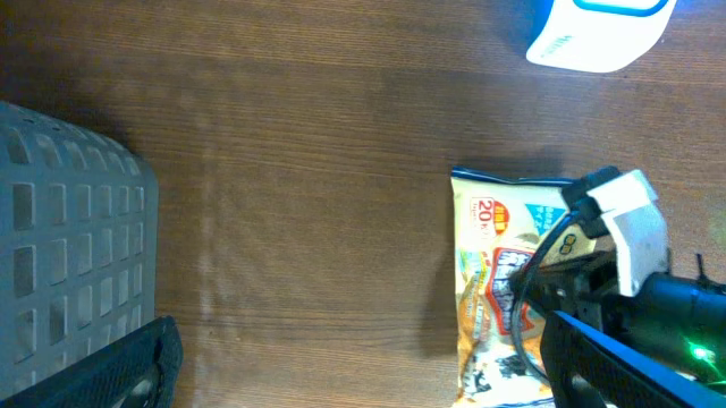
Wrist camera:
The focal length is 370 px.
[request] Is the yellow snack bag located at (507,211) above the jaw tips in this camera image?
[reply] Yes
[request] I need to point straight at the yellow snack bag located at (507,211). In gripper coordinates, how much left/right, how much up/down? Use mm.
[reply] Right 126 mm and down 76 mm
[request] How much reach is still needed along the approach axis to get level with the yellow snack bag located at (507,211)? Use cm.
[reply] About 22.0 cm
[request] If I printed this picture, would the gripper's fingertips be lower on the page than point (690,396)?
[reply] No
